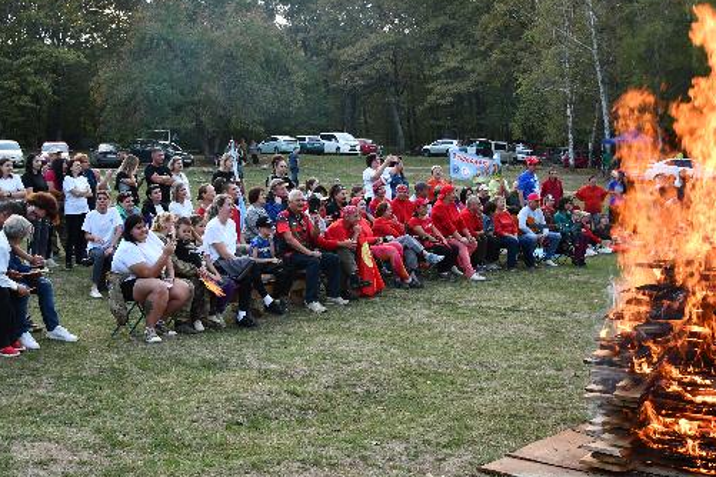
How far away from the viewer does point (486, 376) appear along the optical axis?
9162 millimetres

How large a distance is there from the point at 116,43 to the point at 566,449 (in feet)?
185

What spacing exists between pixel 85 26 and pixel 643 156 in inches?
2092

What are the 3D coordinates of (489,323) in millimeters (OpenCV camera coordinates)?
(1551, 1004, 11837)

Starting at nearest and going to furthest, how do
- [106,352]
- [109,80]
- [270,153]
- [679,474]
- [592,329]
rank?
[679,474], [106,352], [592,329], [109,80], [270,153]

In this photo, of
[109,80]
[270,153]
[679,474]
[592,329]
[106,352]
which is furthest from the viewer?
[270,153]

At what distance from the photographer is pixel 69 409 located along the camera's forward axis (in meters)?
7.77

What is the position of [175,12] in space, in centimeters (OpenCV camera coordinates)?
(-832, -1031, 4547)

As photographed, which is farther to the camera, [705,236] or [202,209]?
[202,209]

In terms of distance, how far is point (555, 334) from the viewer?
1123cm

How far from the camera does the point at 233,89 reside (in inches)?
1796

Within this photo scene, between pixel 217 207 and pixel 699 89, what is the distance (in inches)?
247

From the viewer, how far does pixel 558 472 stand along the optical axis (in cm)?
646

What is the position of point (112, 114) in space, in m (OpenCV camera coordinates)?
(-11.60, -5.83, 47.14)

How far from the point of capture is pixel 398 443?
709 centimetres

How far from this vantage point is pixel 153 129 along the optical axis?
4653 cm

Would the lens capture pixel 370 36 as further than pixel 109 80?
Yes

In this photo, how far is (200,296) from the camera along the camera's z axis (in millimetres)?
11141

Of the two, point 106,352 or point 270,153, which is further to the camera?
point 270,153

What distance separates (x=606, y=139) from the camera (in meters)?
44.7

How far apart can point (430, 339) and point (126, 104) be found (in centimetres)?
3828

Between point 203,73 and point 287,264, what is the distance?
34140 mm

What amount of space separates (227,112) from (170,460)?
132ft
